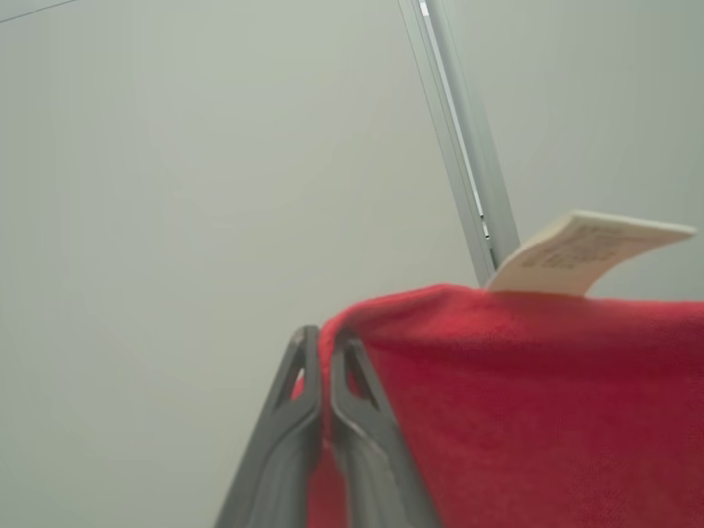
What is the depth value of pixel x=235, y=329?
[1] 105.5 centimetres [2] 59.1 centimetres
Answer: 2
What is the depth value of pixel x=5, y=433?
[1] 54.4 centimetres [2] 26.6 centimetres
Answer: 1
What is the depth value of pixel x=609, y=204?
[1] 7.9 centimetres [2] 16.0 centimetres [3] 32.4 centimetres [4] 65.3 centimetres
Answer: 4
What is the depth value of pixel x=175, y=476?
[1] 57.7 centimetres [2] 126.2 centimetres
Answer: 1
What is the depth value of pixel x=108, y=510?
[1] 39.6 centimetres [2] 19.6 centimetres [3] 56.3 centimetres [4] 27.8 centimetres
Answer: 3
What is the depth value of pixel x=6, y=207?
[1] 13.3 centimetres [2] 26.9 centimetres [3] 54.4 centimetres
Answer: 3
